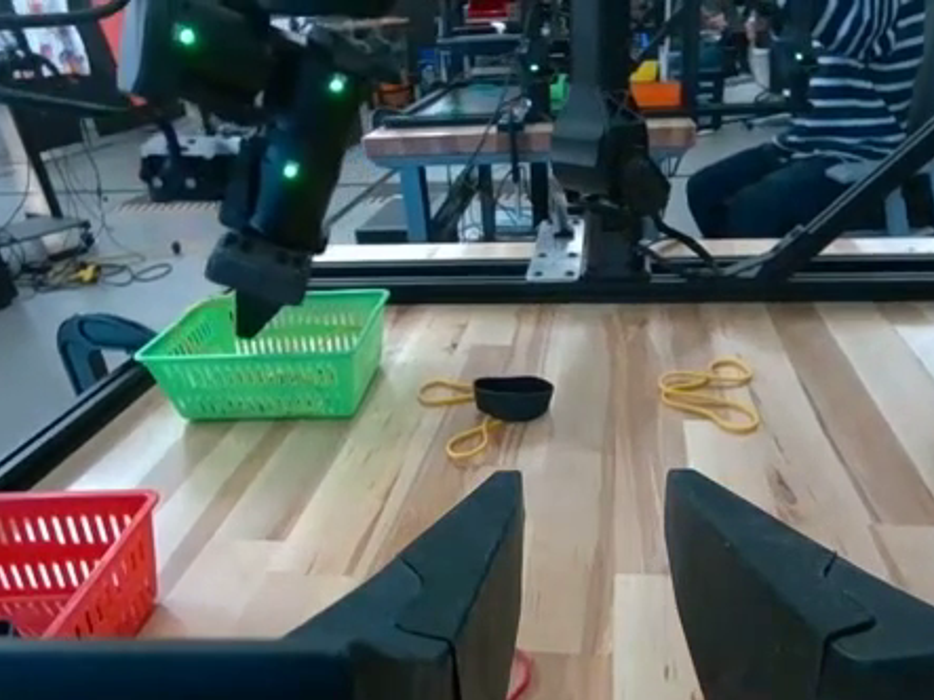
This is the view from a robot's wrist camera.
Operator: Before grasping the red basket at (36, 559), what lateral and vertical alignment move is needed (cm)?
Robot: 25.6 cm to the left; 13.7 cm down
Operator: Do you need to move left to be aligned with the green basket at (294, 372)? (yes/no)
Robot: yes
Operator: How far ahead along the tool axis is the red basket at (36, 559) from the TCP (cm)?
Robot: 18.3 cm
Operator: tcp to the green basket at (294, 372) along the approach axis, how far
Measure in cm.
Robot: 33.2 cm
